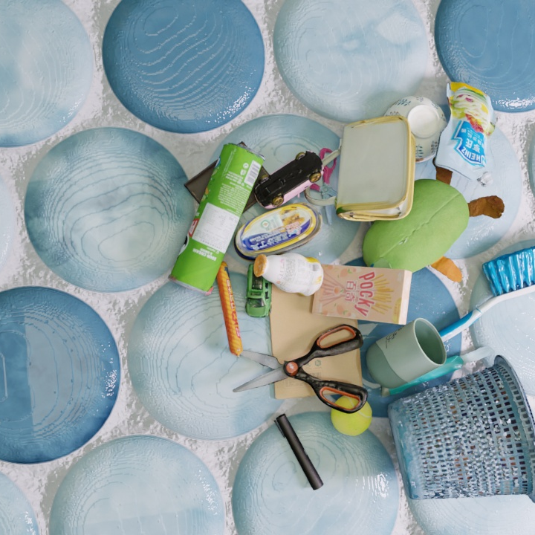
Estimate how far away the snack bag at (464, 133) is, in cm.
112.6
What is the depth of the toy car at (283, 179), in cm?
110.0
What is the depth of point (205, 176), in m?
1.110
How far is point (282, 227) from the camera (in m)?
1.084
